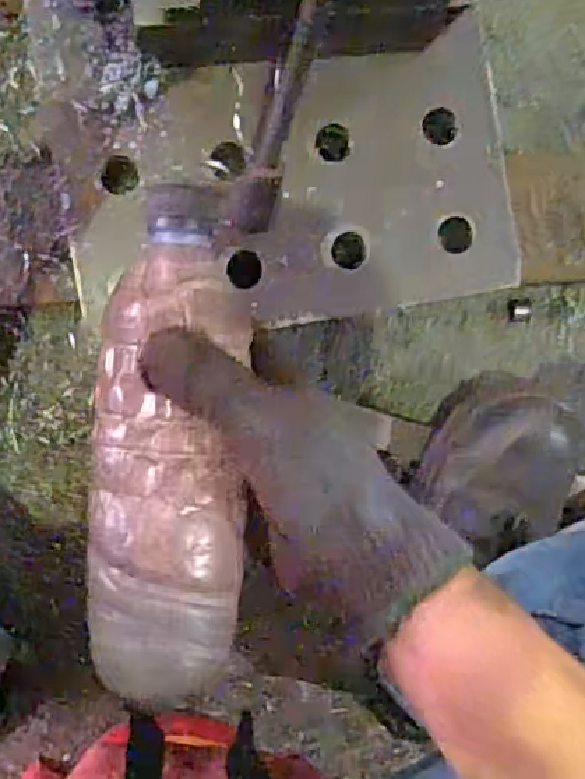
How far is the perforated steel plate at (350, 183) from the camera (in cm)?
53.3
